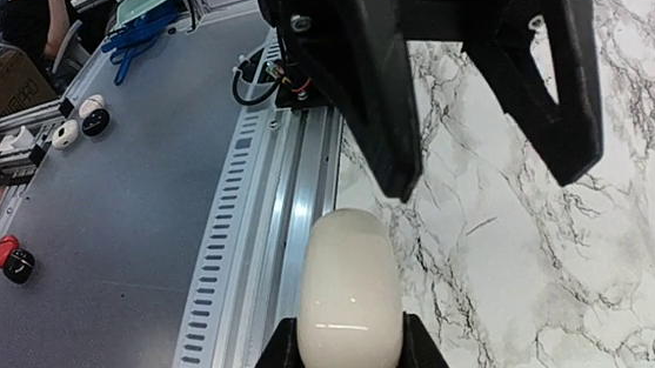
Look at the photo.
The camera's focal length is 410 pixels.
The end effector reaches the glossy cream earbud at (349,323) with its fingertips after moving 0.1 centimeters to the left, 2.2 centimeters up and 1.2 centimeters back.
